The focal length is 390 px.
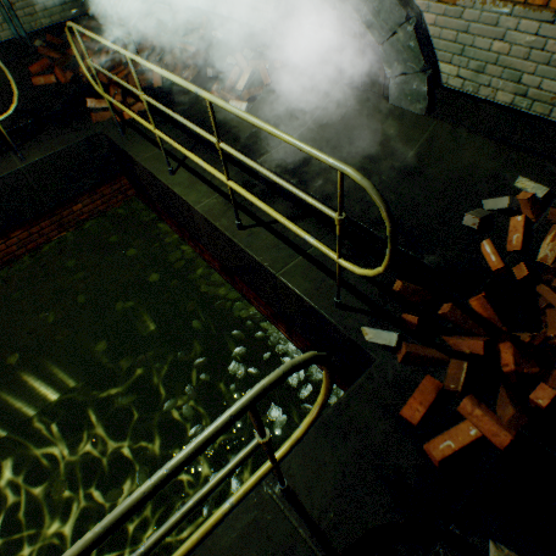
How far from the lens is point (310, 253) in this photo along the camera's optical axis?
11.2 feet

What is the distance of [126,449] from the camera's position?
7465 millimetres

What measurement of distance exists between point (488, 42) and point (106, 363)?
7.83m

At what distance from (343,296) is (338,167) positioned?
1.31m

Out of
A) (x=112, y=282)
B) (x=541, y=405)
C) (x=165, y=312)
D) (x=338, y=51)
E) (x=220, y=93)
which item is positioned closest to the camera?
(x=541, y=405)

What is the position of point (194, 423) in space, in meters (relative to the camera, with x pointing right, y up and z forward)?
(-1.58, -2.73, 7.59)

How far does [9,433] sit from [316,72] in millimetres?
7839

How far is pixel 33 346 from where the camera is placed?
6.47 m

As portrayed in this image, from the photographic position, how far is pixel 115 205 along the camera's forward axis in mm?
5971

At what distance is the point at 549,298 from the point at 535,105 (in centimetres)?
162

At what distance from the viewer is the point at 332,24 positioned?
13.5 ft

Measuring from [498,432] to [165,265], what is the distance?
6218 mm

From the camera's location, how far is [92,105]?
5.51 metres

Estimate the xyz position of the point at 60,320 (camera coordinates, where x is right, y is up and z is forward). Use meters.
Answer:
(-3.59, -0.67, 6.52)

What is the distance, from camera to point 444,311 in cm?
278

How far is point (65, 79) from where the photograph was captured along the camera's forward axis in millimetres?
5720

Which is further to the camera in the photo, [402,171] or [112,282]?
[112,282]

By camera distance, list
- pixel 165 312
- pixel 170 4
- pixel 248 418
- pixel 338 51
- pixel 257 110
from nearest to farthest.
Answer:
pixel 338 51 < pixel 257 110 < pixel 170 4 < pixel 248 418 < pixel 165 312

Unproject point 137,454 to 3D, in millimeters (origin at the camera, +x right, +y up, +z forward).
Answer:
(-2603, -3228, 7441)

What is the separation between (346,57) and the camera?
164 inches

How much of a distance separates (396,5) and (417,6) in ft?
0.70

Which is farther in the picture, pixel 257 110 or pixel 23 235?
pixel 23 235
